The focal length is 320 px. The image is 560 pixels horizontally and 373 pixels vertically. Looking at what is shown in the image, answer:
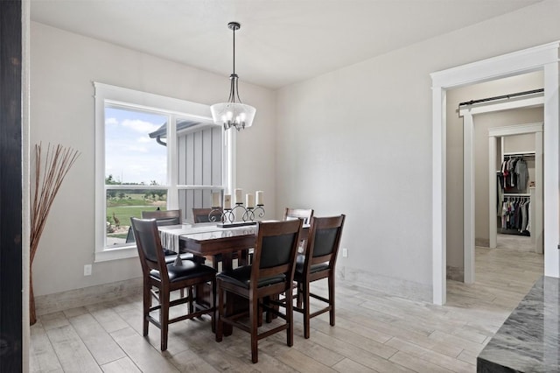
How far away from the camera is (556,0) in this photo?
290cm

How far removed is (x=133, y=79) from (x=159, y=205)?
5.32ft

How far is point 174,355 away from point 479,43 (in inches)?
162

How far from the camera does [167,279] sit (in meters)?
2.53

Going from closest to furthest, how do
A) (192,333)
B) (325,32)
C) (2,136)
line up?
(2,136) → (192,333) → (325,32)

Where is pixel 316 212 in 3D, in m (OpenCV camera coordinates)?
(0.56, 0.40, 4.95)

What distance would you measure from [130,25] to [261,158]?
8.80 ft

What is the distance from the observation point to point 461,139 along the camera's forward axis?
448cm

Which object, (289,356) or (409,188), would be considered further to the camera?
(409,188)

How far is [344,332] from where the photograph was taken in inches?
113

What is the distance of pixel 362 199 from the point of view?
4363mm

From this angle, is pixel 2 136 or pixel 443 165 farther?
pixel 443 165

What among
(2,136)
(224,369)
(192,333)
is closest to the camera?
(2,136)

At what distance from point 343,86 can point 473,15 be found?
1.77 m

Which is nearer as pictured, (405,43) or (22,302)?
(22,302)

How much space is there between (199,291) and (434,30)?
3.71 m

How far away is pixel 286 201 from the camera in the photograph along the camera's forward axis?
5430mm

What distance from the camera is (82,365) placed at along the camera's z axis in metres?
2.33

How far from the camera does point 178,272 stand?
268 centimetres

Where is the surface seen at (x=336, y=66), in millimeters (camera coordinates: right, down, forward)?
(797, -1699, 4547)

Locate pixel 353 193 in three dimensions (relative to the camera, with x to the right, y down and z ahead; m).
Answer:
(1.02, 0.10, 4.48)

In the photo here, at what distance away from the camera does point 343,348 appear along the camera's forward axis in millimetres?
2568

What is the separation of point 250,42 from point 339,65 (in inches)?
54.4
